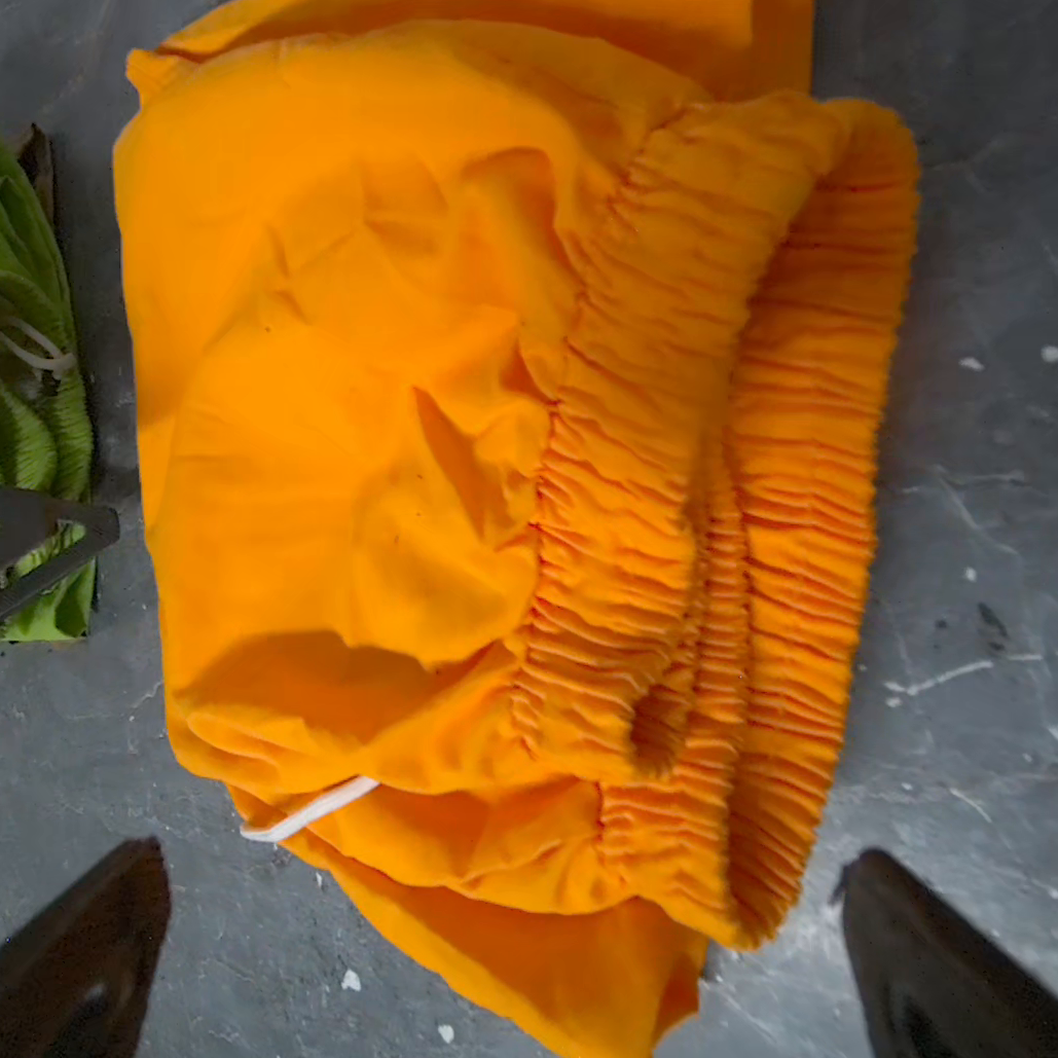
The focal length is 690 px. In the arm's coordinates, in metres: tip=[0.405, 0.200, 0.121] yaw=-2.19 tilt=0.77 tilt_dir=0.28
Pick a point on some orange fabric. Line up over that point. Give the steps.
Orange fabric: pixel (516, 248)
Where the gripper would land: (692, 727)
Offset right in the image ≈ -0.038 m
Offset up in the image ≈ 0.100 m
Image right, in the arm's axes = (cos(yaw), sin(yaw)) = (cos(-2.19), sin(-2.19)) = (-0.580, -0.814)
Image up, in the arm's axes = (-sin(yaw), cos(yaw)) = (0.814, -0.580)
Move = offset right · image right + offset up · image up = -0.038 · (-0.580, -0.814) + 0.100 · (0.814, -0.580) = (0.103, -0.027) m
New position = tip + move = (0.405, 0.200) + (0.103, -0.027) = (0.508, 0.173) m
Length of the move = √(0.103² + (-0.027)²) = 0.106 m
Lined up before moving (within 0.02 m)? 0.106 ≥ 0.02, so no
